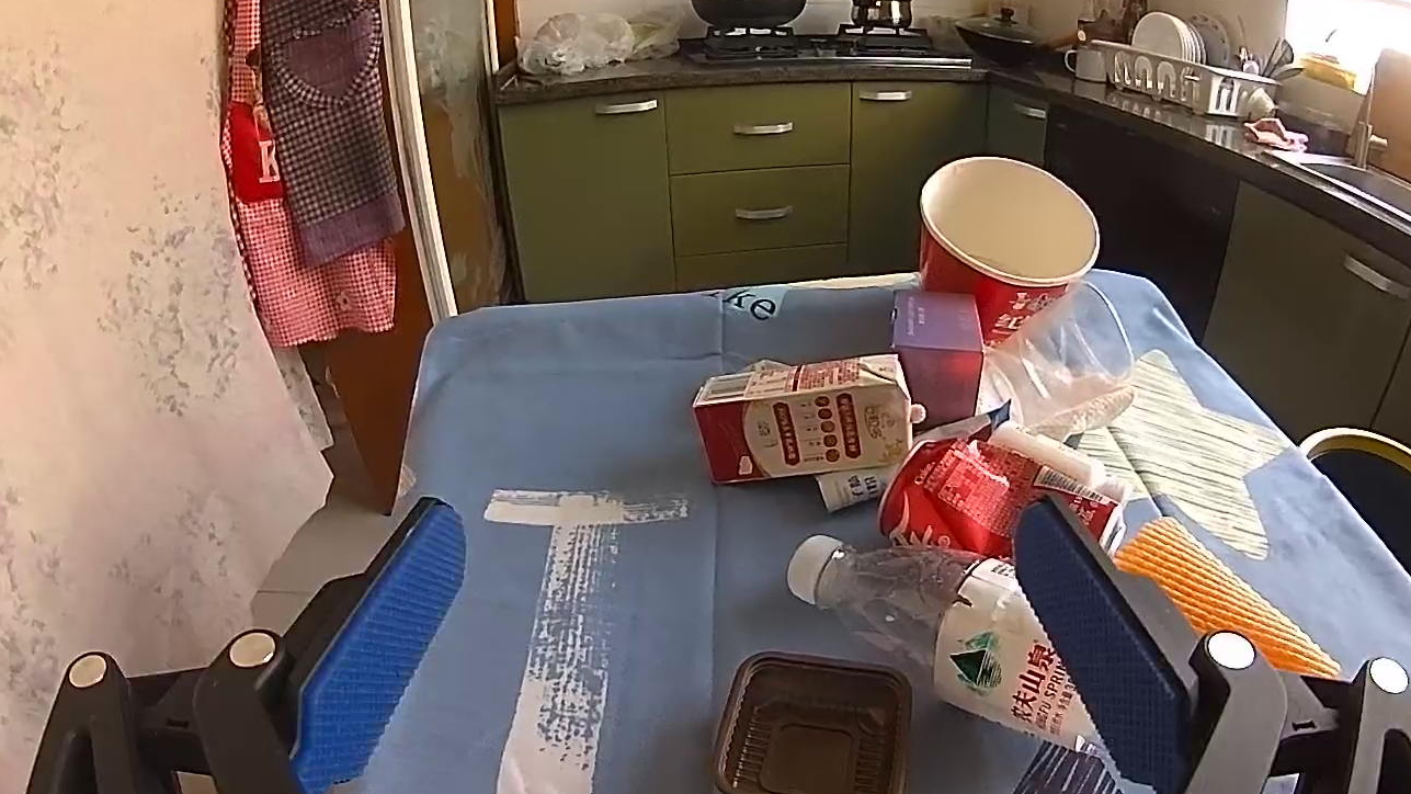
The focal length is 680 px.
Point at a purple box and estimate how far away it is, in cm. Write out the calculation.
Position in the image: (940, 346)
Edges: (899, 361), (983, 349)
Apparent size = √((983 - 899)² + (361 - 349)²) = 85 px
Actual size ≈ 4.9 cm
Depth = focal length · actual size / apparent size = 680 · 4.9 / 85 = 39.2 cm
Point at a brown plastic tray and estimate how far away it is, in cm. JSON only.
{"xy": [810, 721], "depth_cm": 23.8}
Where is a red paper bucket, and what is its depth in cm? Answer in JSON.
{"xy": [1005, 247], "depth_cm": 45.9}
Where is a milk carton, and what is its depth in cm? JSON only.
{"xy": [803, 417], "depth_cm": 36.0}
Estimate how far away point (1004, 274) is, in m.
0.409
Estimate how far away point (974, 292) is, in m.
0.430
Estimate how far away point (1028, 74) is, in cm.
158.5
